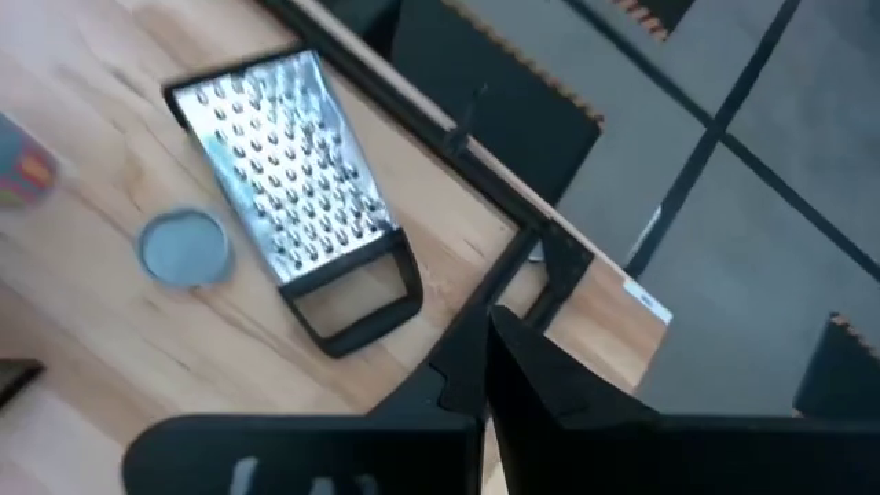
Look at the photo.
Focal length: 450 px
### Measure how far the grater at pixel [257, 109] sits above or below the gripper's centerline in the wrist view. [centimetres]
up: 3.6 cm

### Would you say the silvery-blue can is less than 70 cm from the gripper's fingertips?
yes

### What is the remaining forward travel for the fingers to reach the grater? [centimetres]
about 27.3 cm

### How far left/right must the TCP travel to sit in line with the grater? [centimetres]
left: 16.0 cm

